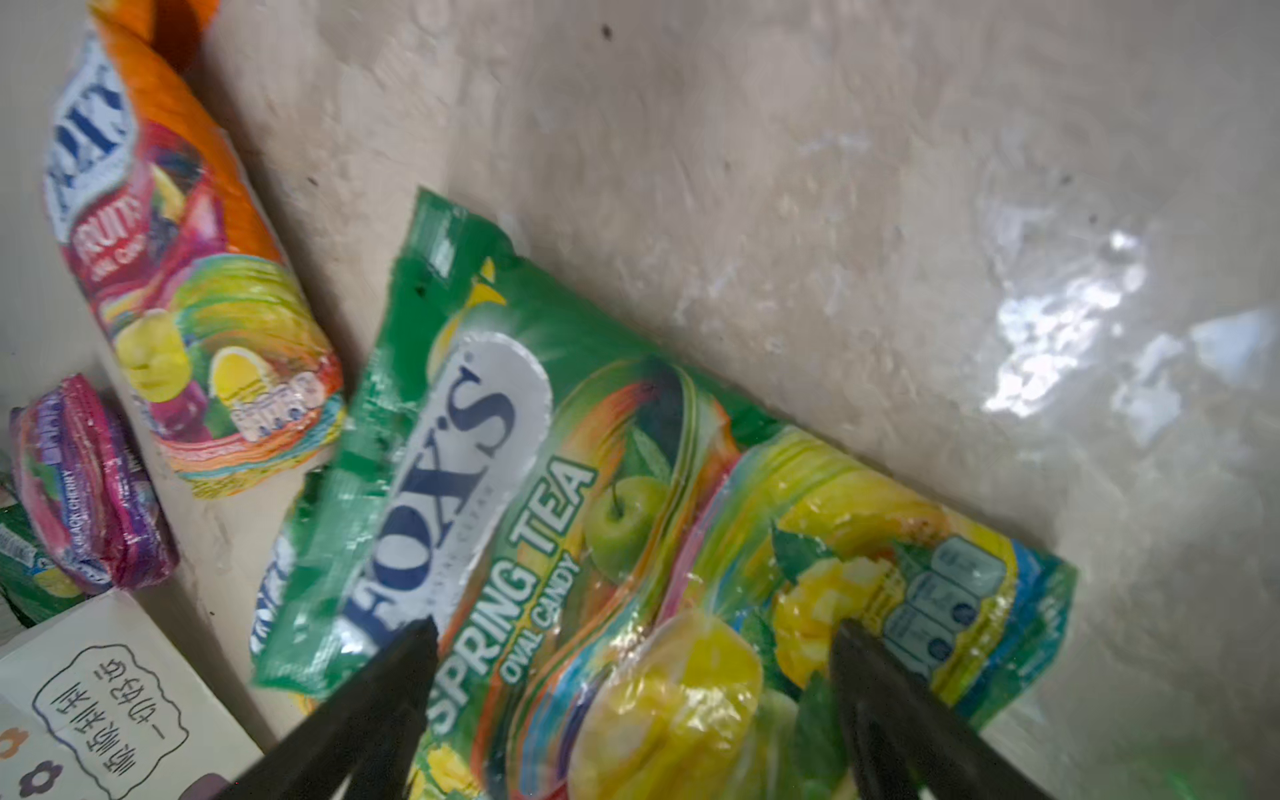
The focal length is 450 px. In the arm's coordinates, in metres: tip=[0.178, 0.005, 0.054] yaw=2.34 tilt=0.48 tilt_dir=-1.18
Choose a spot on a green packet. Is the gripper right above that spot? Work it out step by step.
Green packet: pixel (637, 545)
Going straight down, the gripper lands at: (639, 632)
Error right in the picture ≈ -0.003 m
Error up in the picture ≈ 0.017 m
Picture right, in the arm's axes = (cos(yaw), sin(yaw)) = (cos(2.34), sin(2.34)) = (-0.696, 0.718)
Picture up, in the arm's axes = (-sin(yaw), cos(yaw)) = (-0.718, -0.696)
Move = error right · picture right + error up · picture up = -0.003 · (-0.696, 0.718) + 0.017 · (-0.718, -0.696) = (-0.010, -0.014) m
Goal = tip + move = (0.178, 0.005) + (-0.010, -0.014) = (0.168, -0.009) m
Length of the move = √((-0.010)² + (-0.014)²) = 0.017 m
Lined up (within 0.02 m)? 0.017 < 0.02, so yes
